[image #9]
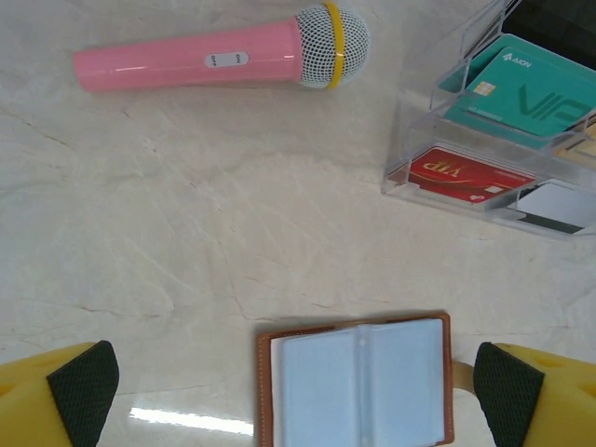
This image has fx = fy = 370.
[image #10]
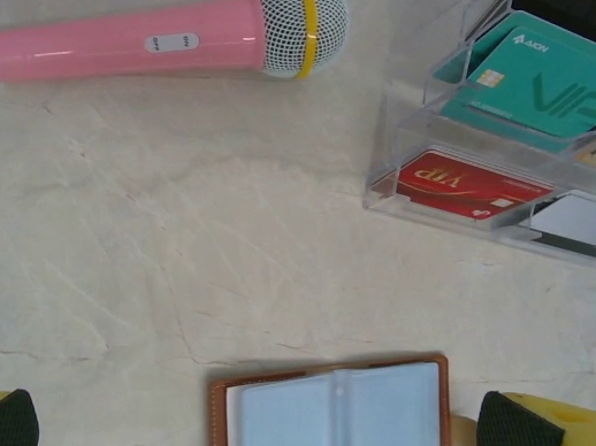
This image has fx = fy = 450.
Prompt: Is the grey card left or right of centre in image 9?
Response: right

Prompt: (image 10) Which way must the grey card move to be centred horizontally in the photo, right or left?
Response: left

